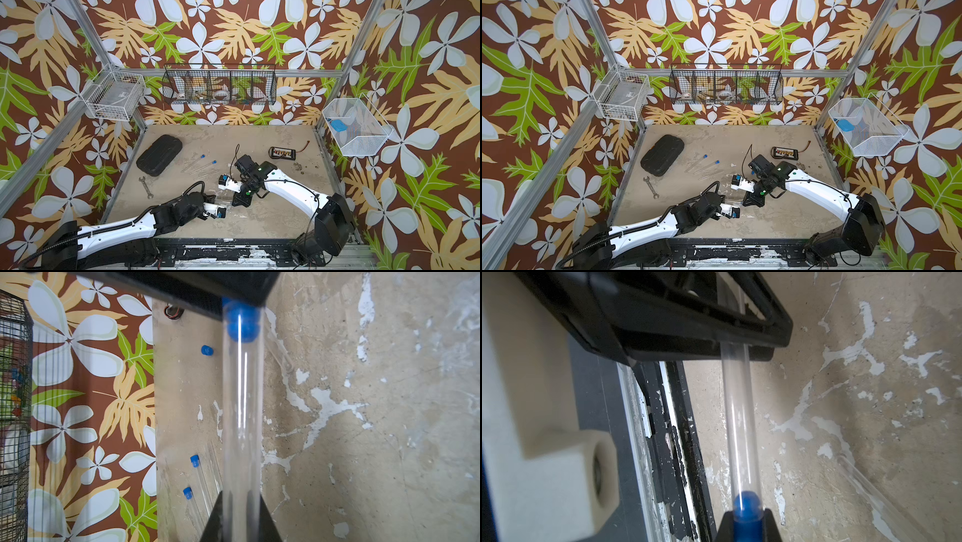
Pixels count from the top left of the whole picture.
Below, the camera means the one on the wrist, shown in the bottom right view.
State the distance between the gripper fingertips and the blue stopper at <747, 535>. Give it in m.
0.013 metres

